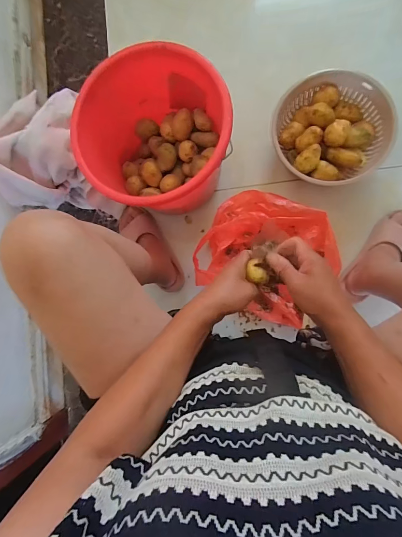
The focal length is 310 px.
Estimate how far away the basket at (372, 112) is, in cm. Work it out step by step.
Edge pixels: (270, 127), (397, 127)
Physical size ≈ 28.3 cm
Apparent size = 397 - 270 = 127 px
Distance from the camera = focal length × physical size / apparent size = 310 × 28.3 / 127 = 69.1 cm
